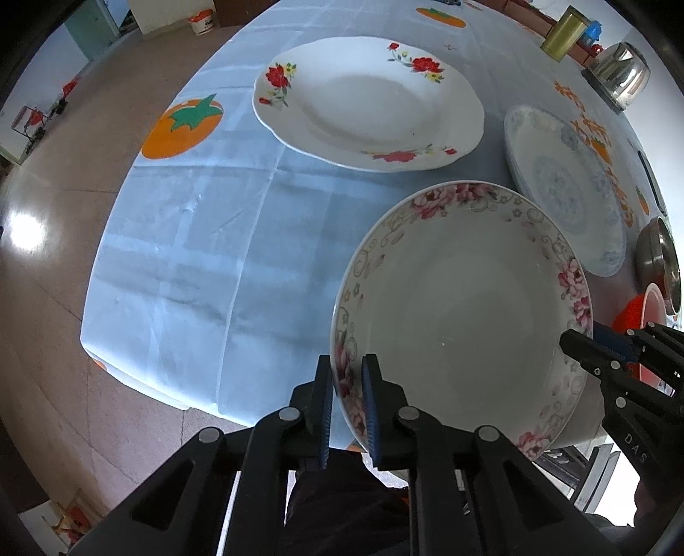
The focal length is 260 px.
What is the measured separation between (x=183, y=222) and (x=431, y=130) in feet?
0.650

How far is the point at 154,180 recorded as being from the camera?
16.0 centimetres

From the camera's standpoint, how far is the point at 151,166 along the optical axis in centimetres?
16.2

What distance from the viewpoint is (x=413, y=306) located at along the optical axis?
14.4cm

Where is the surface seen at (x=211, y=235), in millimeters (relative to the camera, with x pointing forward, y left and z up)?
(156, 89, 40)

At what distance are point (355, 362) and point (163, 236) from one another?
0.159m

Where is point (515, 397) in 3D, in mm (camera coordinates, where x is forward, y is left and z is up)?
(135, -111, -67)

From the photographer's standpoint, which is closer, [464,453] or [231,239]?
[464,453]

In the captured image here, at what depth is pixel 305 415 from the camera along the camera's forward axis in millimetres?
79

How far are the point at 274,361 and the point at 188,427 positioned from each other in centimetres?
96.1

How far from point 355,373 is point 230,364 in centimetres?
7.8

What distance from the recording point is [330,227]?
160mm

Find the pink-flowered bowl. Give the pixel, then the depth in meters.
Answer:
(462, 307), 0.147 meters

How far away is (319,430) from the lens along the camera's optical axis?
0.074 meters

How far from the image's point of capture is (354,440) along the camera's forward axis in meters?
0.143

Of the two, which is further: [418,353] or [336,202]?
[336,202]

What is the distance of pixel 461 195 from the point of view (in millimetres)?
128

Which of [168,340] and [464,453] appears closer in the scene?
[464,453]
